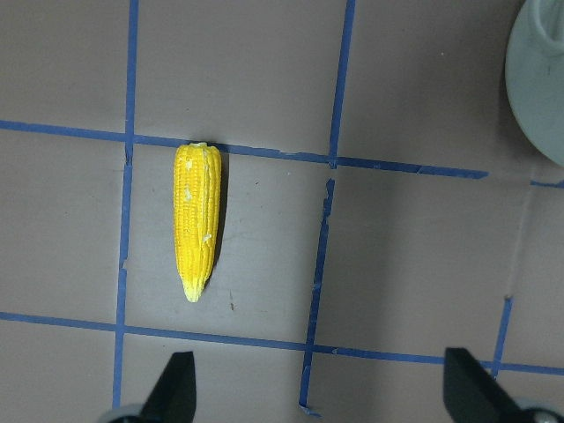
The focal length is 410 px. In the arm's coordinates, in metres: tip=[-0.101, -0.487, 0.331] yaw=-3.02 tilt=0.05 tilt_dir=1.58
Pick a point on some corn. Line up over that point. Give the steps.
Corn: at (196, 160)
Where the gripper would land: (296, 216)
Offset right in the picture ≈ -0.108 m
Offset up in the picture ≈ 0.070 m
Picture right, in the arm's axes = (cos(yaw), sin(yaw)) = (cos(-3.02), sin(-3.02)) = (-0.993, -0.121)
Picture up, in the arm's axes = (-sin(yaw), cos(yaw)) = (0.121, -0.993)
Move = offset right × picture right + offset up × picture up = -0.108 × (-0.993, -0.121) + 0.070 × (0.121, -0.993) = (0.116, -0.056) m
Target = tip + move = (-0.101, -0.487) + (0.116, -0.056) = (0.015, -0.543) m
Length of the move = √(0.116² + (-0.056)²) = 0.129 m
Lined up before the move (within 0.02 m)? 0.129 ≥ 0.02, so no
